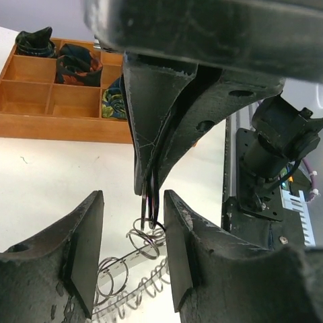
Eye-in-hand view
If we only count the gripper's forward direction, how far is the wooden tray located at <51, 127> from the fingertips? 22.2 centimetres
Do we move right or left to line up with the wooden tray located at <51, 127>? Left
